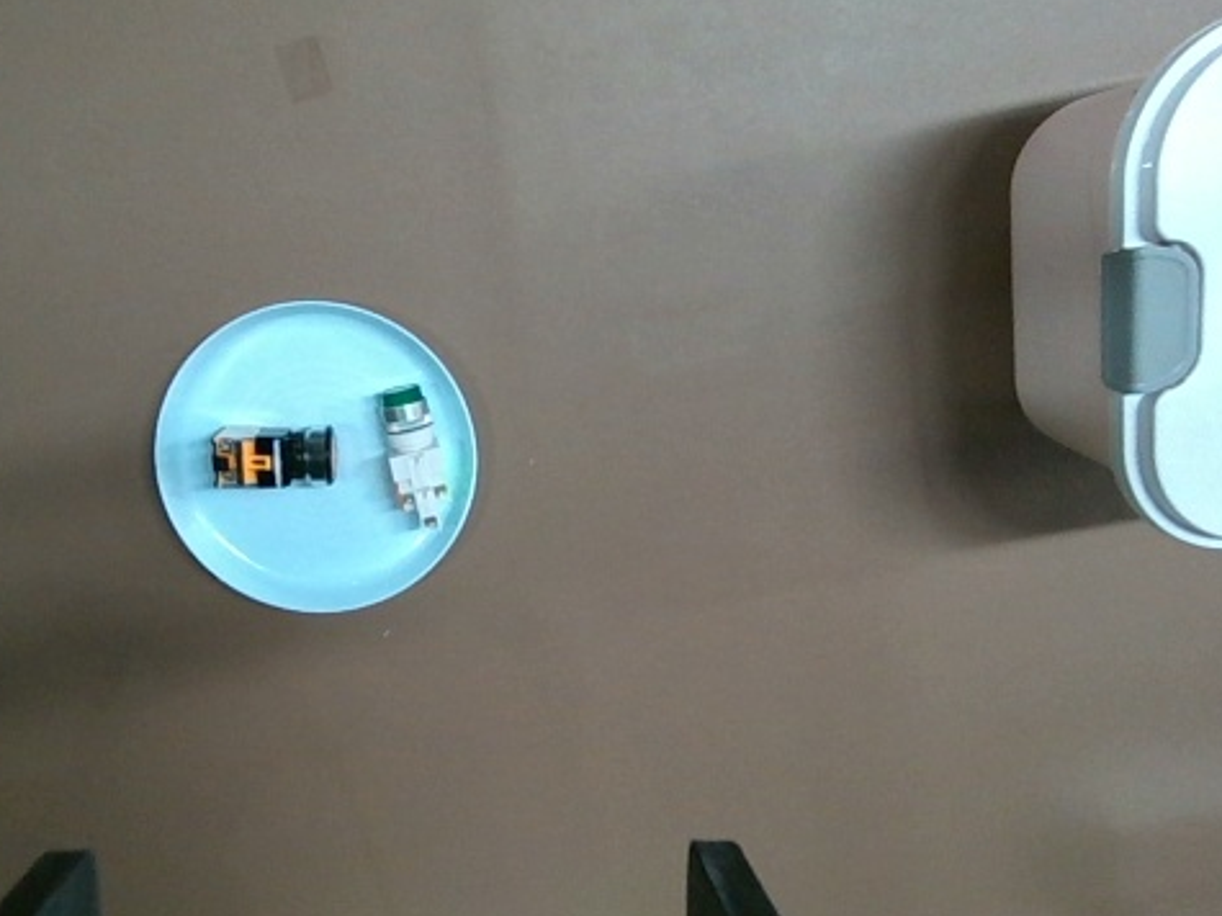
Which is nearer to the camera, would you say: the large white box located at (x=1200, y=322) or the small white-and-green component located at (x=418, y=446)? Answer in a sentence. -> Comparing the large white box located at (x=1200, y=322) and the small white-and-green component located at (x=418, y=446), the smaller distance from the camera belongs to the large white box.
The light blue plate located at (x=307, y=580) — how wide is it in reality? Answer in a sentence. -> Edge to edge, the light blue plate located at (x=307, y=580) spans 18.8 cm.
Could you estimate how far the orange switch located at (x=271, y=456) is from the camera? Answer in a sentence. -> Along the camera's viewing axis, the orange switch located at (x=271, y=456) is 56.0 cm out.
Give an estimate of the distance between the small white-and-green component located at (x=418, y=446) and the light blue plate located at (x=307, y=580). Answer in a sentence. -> Taking depth into account, the small white-and-green component located at (x=418, y=446) and the light blue plate located at (x=307, y=580) are 11.4 cm apart.
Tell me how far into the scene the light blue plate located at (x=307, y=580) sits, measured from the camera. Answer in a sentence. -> The depth of the light blue plate located at (x=307, y=580) is 60.6 cm.
